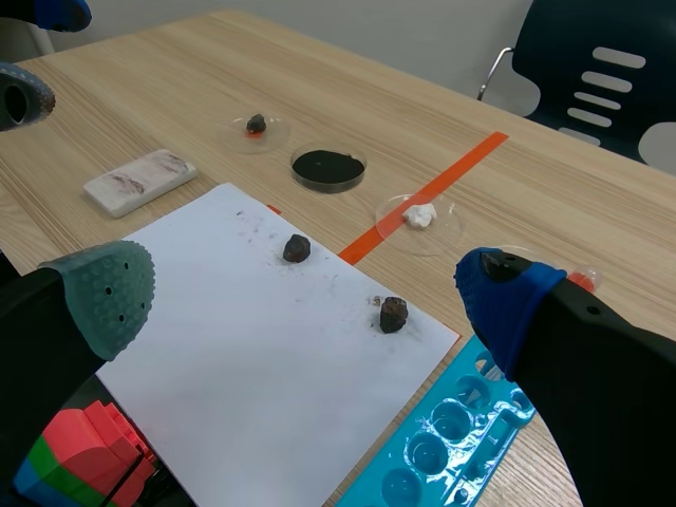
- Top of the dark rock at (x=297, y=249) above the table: 18mm
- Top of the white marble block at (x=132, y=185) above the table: 16mm
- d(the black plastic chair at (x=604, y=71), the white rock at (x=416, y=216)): 894mm
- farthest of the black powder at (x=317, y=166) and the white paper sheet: The black powder
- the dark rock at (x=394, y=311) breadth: 21mm
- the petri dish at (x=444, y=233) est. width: 90mm
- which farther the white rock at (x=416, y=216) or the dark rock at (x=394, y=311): The white rock
